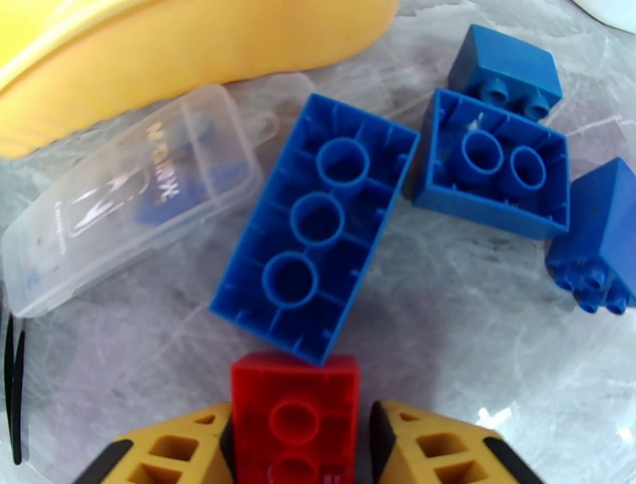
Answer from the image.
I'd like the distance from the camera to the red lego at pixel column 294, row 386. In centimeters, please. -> 7.8 cm.
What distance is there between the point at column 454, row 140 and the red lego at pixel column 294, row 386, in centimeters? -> 8.2 cm.
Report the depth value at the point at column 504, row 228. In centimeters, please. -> 9.1 cm.
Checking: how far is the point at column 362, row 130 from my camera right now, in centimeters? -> 8.4 cm.
